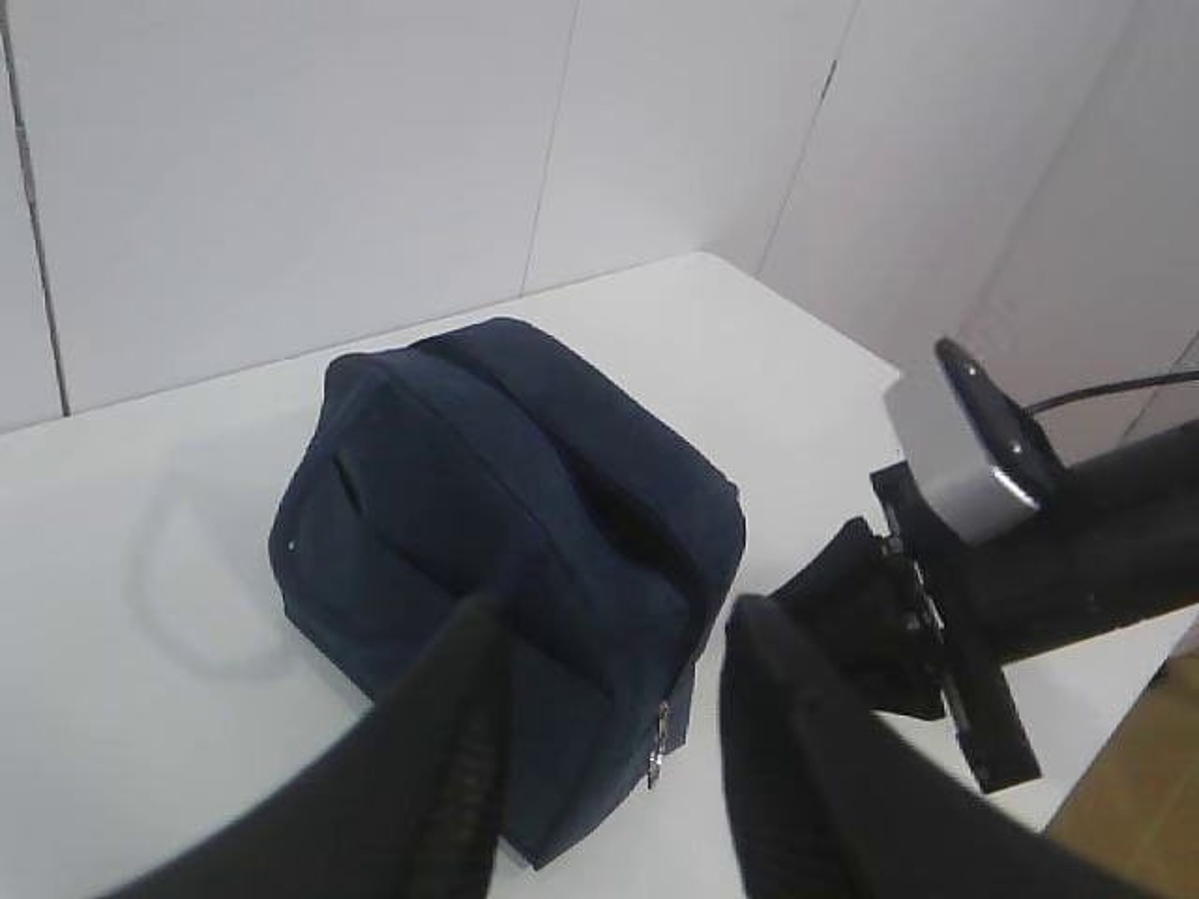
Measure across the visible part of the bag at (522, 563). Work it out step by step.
True size ≈ 26.2 cm
Edges: (329, 365), (684, 730)
Apparent size = √((684 - 329)² + (730 - 365)²) = 509 px
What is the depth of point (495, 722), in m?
0.10
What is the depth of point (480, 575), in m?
0.40
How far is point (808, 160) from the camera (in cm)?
99.0
